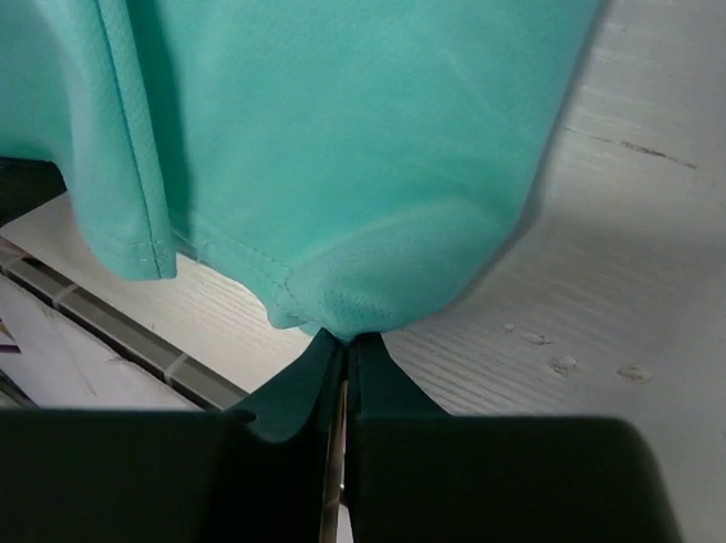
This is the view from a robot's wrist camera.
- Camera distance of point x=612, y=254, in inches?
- 3.8 in.
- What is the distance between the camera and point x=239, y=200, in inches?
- 5.8 in.
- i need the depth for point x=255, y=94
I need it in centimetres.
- 12.2 cm.
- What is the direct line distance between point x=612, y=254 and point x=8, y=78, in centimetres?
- 18.8 cm.
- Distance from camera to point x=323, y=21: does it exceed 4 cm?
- Yes.
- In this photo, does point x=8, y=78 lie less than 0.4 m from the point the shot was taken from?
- Yes.
